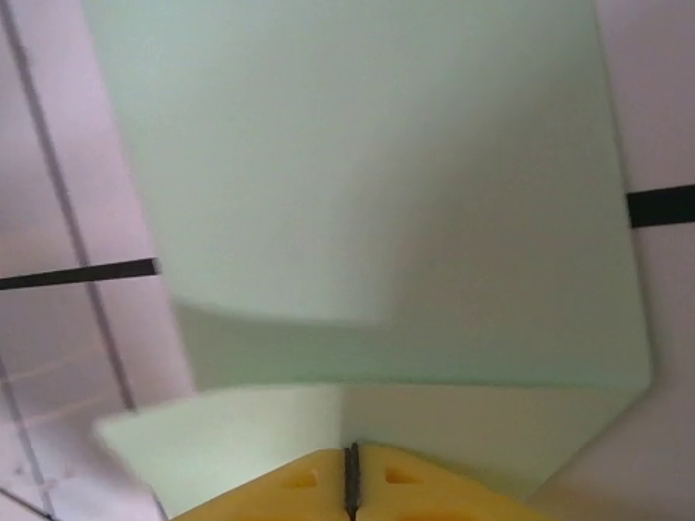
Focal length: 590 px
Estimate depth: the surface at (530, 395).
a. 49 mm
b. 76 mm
b. 76 mm
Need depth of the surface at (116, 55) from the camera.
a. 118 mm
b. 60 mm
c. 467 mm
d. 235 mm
a. 118 mm
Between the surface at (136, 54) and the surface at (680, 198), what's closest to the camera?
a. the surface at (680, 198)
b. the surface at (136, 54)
a. the surface at (680, 198)
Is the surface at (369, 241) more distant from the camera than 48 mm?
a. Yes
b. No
a. Yes
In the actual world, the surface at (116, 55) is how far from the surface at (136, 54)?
7 mm
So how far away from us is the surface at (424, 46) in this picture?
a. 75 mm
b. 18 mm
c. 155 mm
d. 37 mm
a. 75 mm
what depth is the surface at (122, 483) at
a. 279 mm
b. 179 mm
b. 179 mm
